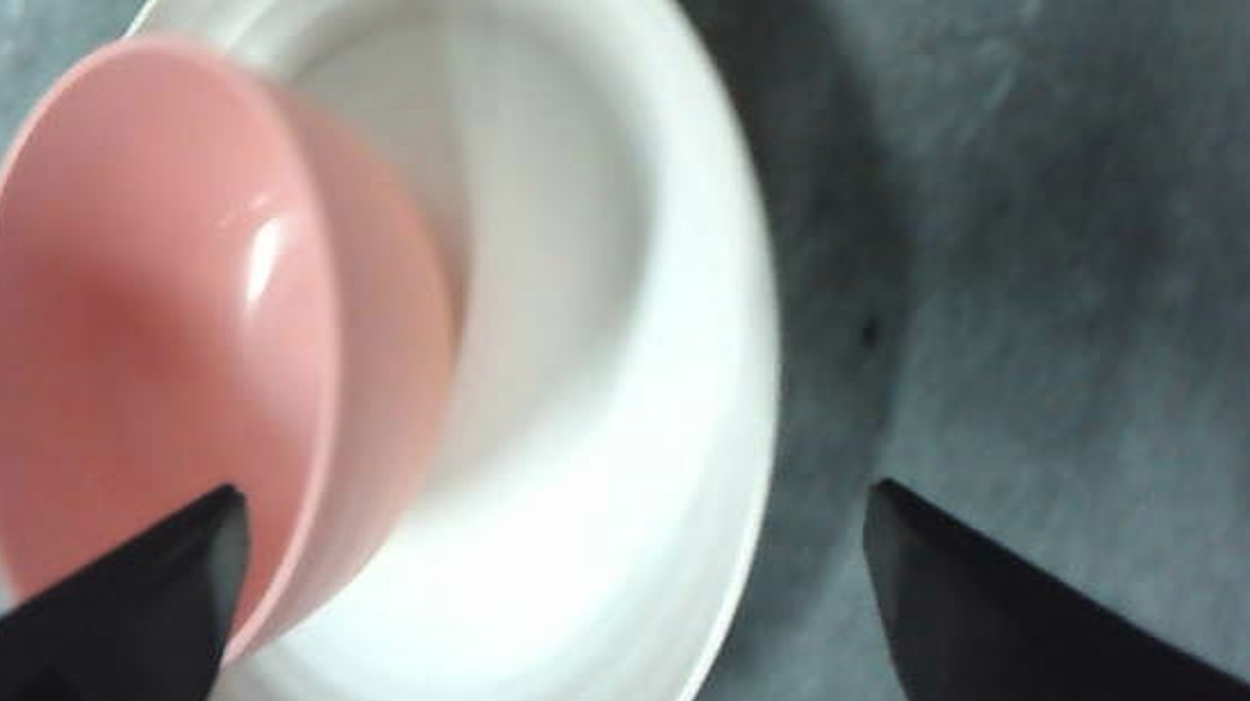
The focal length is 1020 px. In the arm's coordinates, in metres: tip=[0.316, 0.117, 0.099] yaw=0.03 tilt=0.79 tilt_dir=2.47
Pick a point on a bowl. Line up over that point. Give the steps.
Bowl: pixel (149, 342)
Where the gripper would land: (753, 485)
Offset right in the image ≈ -0.159 m
Offset up in the image ≈ 0.024 m
Image right, in the arm's axes = (cos(yaw), sin(yaw)) = (cos(0.03), sin(0.03)) = (1.000, 0.030)
Image up, in the arm's axes = (-sin(yaw), cos(yaw)) = (-0.030, 1.000)
Move = offset right · image right + offset up · image up = -0.159 · (1.000, 0.030) + 0.024 · (-0.030, 1.000) = (-0.160, 0.019) m
New position = tip + move = (0.316, 0.117) + (-0.160, 0.019) = (0.156, 0.136) m
Length of the move = √((-0.160)² + 0.019²) = 0.161 m
Lined up before moving (within 0.02 m)? 0.161 ≥ 0.02, so no
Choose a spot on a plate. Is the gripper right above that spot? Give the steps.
Plate: pixel (604, 294)
Where the gripper would land: (753, 485)
Offset right in the image ≈ -0.038 m
Offset up in the image ≈ 0.032 m
Image right, in the arm's axes = (cos(yaw), sin(yaw)) = (cos(0.03), sin(0.03)) = (1.000, 0.030)
Image up, in the arm's axes = (-sin(yaw), cos(yaw)) = (-0.030, 1.000)
Move = offset right · image right + offset up · image up = -0.038 · (1.000, 0.030) + 0.032 · (-0.030, 1.000) = (-0.039, 0.031) m
New position = tip + move = (0.316, 0.117) + (-0.039, 0.031) = (0.277, 0.148) m
Length of the move = √((-0.039)² + 0.031²) = 0.050 m
Lined up (within 0.02 m)? 0.050 ≥ 0.02, so no
